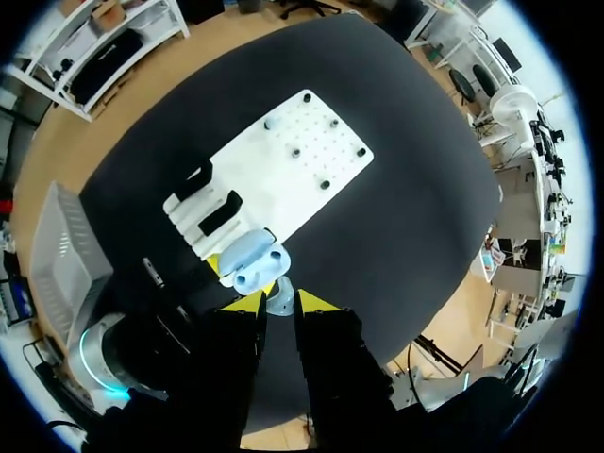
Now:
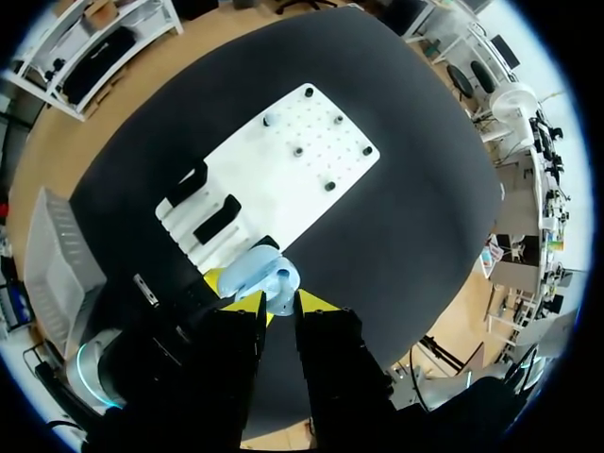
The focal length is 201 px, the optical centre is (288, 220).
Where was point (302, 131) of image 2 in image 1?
[300, 134]
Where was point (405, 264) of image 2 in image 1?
[399, 261]
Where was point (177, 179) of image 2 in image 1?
[185, 176]
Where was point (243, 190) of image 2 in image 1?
[245, 187]
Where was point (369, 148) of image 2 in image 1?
[363, 150]
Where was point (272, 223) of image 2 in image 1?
[271, 218]
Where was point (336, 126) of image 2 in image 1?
[332, 130]
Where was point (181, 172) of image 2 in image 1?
[188, 170]
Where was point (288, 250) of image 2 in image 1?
[285, 243]
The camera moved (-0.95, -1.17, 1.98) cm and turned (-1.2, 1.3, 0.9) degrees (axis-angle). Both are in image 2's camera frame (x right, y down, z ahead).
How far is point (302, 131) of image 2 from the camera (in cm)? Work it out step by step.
Same point in image 1: (300, 134)
Lens distortion: too large to triangulate
Estimated depth ≈ 25.3 cm
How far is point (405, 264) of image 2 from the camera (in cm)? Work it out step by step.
Same point in image 1: (399, 261)
Lens distortion: too large to triangulate
Estimated depth ≈ 27.1 cm
